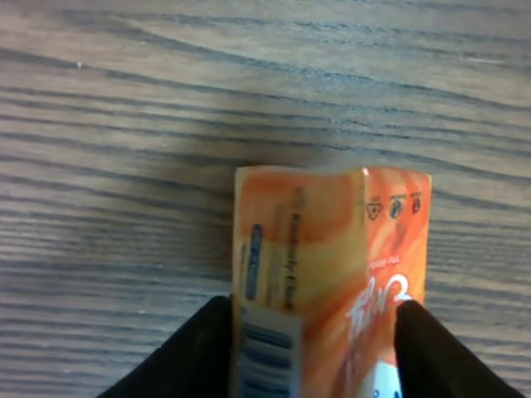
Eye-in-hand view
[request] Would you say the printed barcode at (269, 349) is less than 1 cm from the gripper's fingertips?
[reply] nope
